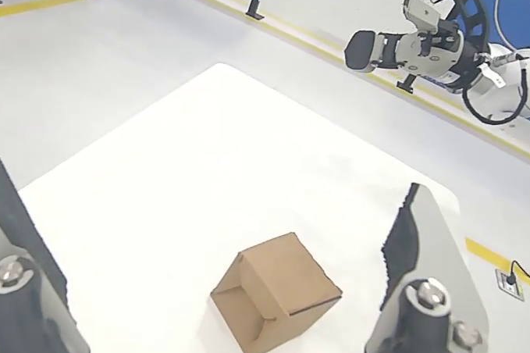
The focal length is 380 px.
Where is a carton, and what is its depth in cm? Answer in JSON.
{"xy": [276, 294], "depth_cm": 33.5}
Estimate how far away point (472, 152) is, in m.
2.498
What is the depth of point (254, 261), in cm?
35.5
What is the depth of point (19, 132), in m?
1.363
